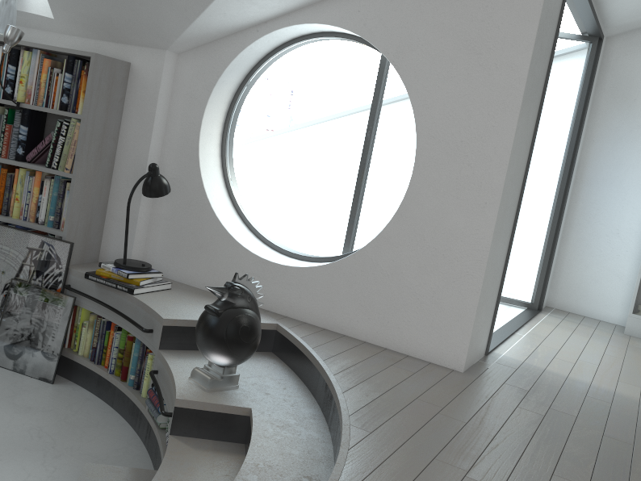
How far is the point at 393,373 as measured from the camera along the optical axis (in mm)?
3669

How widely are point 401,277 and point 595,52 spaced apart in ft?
10.4

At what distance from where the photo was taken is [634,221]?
6307mm

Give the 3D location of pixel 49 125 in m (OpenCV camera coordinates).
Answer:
(-1.87, -0.79, 4.84)

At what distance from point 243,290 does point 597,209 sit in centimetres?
415

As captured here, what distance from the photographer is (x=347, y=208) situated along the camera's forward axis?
80.6 ft

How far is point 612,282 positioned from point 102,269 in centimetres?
443

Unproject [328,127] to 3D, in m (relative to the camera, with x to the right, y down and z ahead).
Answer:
(0.29, -3.88, 24.54)

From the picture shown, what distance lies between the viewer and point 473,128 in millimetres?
3850

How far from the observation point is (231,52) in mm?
4484

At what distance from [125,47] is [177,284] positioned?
63.6 inches

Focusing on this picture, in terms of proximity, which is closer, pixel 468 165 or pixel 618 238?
pixel 468 165

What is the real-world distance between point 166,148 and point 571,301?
12.9 feet

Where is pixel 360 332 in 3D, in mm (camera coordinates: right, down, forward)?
(230, 529, 4179)

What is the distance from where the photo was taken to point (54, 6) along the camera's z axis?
14.9 ft

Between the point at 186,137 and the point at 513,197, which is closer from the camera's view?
the point at 513,197

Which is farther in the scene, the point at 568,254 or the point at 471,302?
the point at 568,254

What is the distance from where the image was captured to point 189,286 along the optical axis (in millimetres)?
4643

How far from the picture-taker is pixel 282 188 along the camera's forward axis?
24821mm

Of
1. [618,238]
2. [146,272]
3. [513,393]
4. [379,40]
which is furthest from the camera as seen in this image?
[618,238]

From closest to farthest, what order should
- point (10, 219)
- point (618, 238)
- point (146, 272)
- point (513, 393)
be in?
point (513, 393) → point (146, 272) → point (10, 219) → point (618, 238)

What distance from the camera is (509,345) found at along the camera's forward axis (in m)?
4.80

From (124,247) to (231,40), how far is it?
1.46 meters
